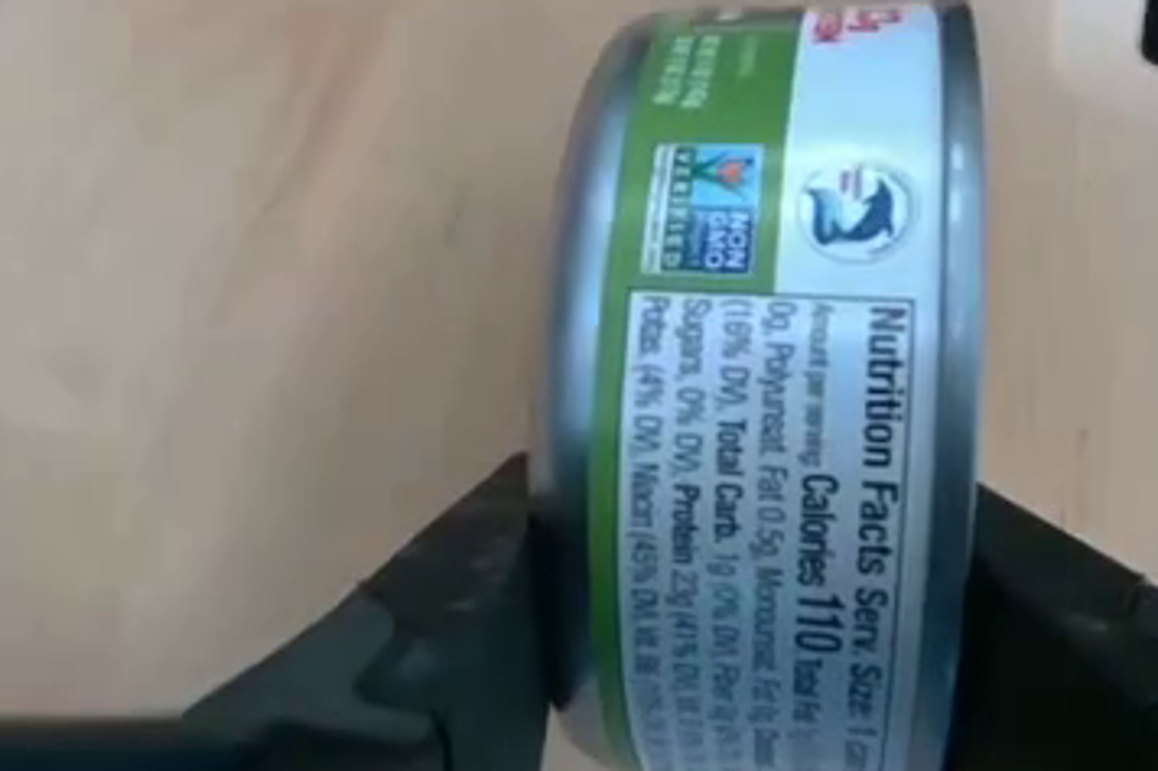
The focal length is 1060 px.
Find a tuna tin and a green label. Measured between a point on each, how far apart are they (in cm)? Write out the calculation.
Tuna tin: at (753, 437), depth ≈ 8.1 cm
Green label: at (704, 164), depth ≈ 8.7 cm
Difference in the image plane ≈ 2.2 cm
Depth difference = 8.7 − 8.1 = 0.6 cm
Straight-line distance = √(difference in the image plane² + depth difference²) = √(2.2² + 0.6²) = 2.3 cm
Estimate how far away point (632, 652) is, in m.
0.087
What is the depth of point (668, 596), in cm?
8.4
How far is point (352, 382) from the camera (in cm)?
13.5
